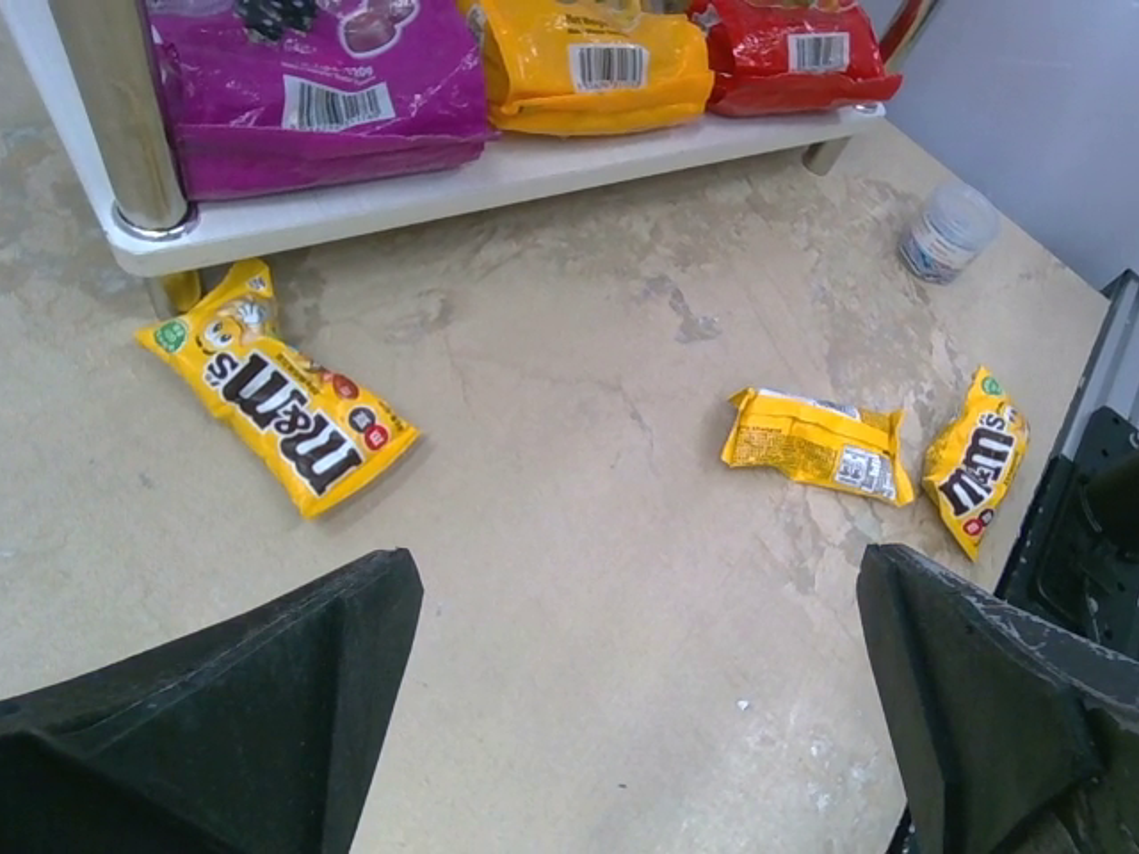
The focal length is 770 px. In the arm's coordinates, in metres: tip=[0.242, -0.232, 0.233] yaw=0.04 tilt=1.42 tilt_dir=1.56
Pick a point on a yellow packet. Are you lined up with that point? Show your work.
Yellow packet: at (326, 435)
Going straight down, the gripper lands at: (488, 761)
Gap right in the picture ≈ -0.094 m
Gap up in the picture ≈ 0.126 m
Picture right, in the arm's axes = (cos(yaw), sin(yaw)) = (cos(0.04), sin(0.04)) = (0.999, 0.040)
Picture up, in the arm's axes = (-sin(yaw), cos(yaw)) = (-0.040, 0.999)
Move = gap right · picture right + gap up · picture up = -0.094 · (0.999, 0.040) + 0.126 · (-0.040, 0.999) = (-0.099, 0.122) m
Goal = tip + move = (0.242, -0.232) + (-0.099, 0.122) = (0.143, -0.110) m
Distance to move = √((-0.099)² + 0.122²) = 0.157 m
Lined up (within 0.02 m)? 0.157 ≥ 0.02, so no
